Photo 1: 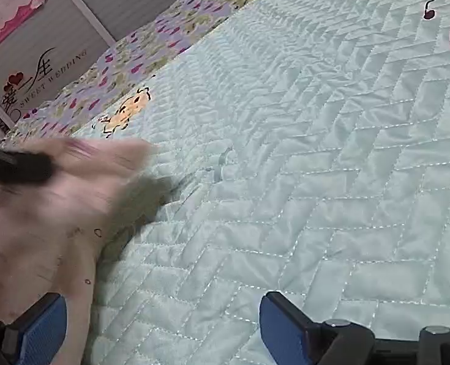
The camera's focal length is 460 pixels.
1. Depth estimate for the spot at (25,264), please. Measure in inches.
About 7.9 inches.
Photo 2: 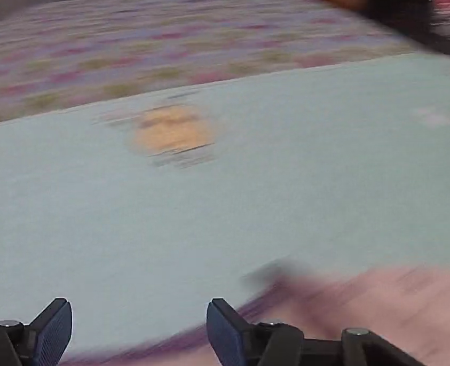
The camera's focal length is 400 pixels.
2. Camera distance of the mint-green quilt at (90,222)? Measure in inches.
About 11.5 inches.
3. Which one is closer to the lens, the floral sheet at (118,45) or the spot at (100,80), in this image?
The spot at (100,80).
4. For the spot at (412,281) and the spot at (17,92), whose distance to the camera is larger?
The spot at (17,92).
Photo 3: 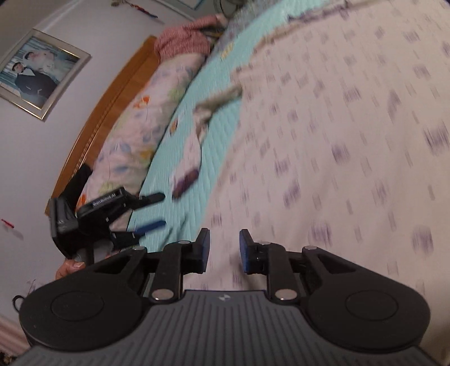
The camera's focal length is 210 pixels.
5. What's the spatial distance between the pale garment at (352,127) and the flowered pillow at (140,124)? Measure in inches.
About 35.5 inches.
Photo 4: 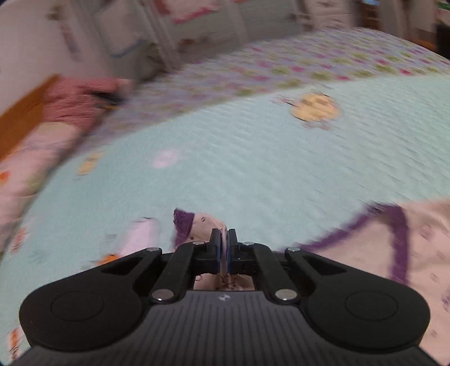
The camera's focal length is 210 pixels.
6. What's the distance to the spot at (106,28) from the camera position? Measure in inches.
About 56.4 inches.
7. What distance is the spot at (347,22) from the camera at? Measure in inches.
About 45.7 inches.
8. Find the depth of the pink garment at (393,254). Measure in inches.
About 4.4 inches.
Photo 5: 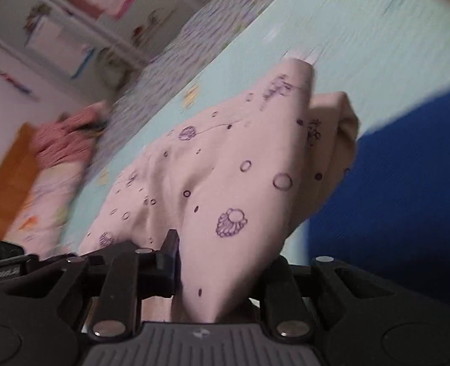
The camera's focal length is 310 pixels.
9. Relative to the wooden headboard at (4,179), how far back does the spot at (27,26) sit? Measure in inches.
About 15.7 inches.
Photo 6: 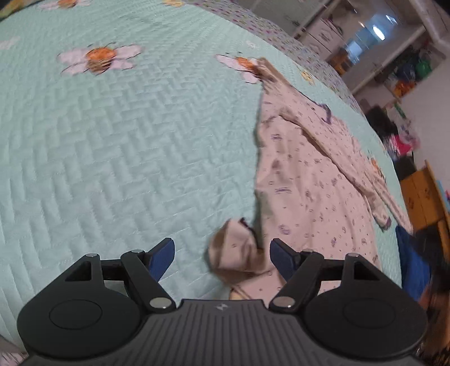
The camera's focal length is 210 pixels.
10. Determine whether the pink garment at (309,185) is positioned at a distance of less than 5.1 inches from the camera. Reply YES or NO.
NO.
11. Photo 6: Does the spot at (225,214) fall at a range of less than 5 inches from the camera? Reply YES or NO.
NO.
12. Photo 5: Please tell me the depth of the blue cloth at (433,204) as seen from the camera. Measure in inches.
About 8.9 inches.
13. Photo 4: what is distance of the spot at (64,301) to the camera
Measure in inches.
About 1.7 inches.
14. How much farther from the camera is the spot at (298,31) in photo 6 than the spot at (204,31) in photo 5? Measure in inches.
19.3 inches.
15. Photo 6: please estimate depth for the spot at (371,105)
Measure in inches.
About 78.7 inches.
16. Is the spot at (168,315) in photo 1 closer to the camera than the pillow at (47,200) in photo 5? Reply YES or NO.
YES.
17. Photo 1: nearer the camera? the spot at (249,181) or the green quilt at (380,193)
The green quilt at (380,193).
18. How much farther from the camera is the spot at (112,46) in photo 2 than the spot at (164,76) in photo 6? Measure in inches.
14.2 inches.
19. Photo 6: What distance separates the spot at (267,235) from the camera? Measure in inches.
About 8.5 inches.
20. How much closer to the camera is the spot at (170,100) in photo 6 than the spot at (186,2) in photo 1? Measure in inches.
34.1 inches.
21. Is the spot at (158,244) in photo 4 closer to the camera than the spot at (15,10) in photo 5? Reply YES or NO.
YES.
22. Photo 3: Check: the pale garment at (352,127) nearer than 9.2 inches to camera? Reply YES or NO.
YES.
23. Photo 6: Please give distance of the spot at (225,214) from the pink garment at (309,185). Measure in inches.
About 6.2 inches.
